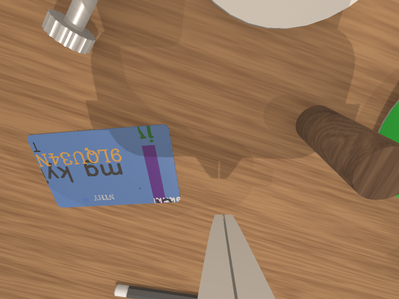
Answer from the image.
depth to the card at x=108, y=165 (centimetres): 13.3
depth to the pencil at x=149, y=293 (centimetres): 17.8
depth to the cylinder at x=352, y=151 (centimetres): 7.3
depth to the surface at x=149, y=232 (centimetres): 15.7
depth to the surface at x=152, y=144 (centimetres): 12.6
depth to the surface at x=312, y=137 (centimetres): 9.8
